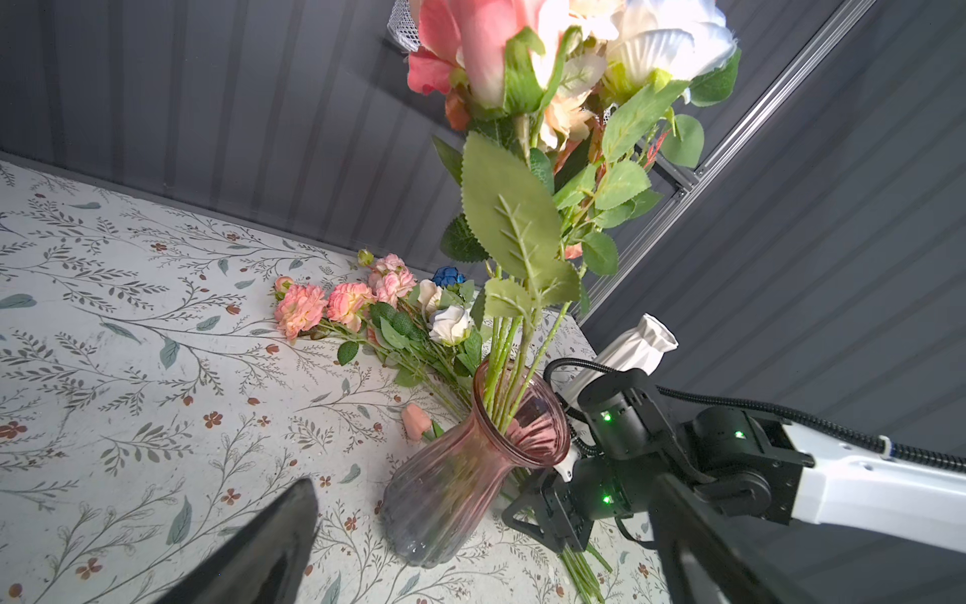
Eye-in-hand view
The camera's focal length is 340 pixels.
Prompt: Sweeping your gaze down the frame from its upper edge, which would you notice first, the pink rose near x=303, y=305 or the vase?
Response: The pink rose

Prompt: A curtain is raised over the photo from its bottom edge. Which of the pink rose near x=303, y=305 or the vase gets covered first?
Response: The vase

